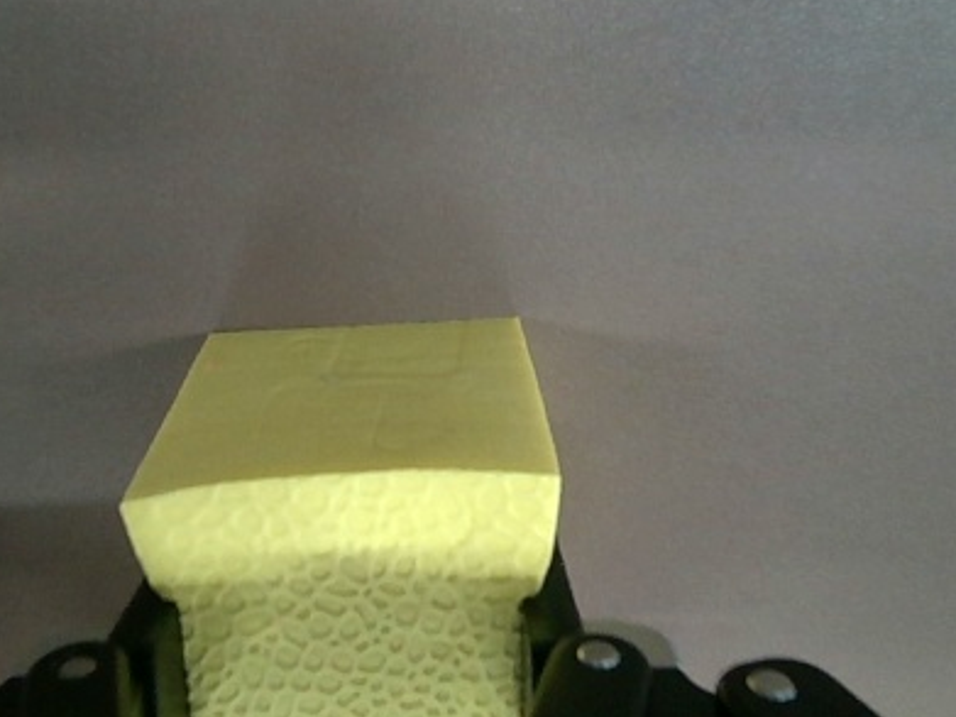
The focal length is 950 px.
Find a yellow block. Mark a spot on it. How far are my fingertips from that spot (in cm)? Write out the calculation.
Where the fingertips would meet: pixel (361, 571), depth ~ 16.4 cm
Yellow block: pixel (338, 505), depth ~ 12.4 cm
Forward = object depth - fingertip depth = 12.4 - 16.4 = -4.0 cm
Right of the fingertips ~ 0.0 cm
Down from the fingertips ~ -2.3 cm
Distance = sqrt(forward**2 + right**2 + down**2) = sqrt((-4.0)**2 + 0.0**2 + (-2.3)**2) = 4.6 cm
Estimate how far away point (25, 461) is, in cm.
19.0
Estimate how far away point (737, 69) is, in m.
0.17
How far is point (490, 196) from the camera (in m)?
0.18
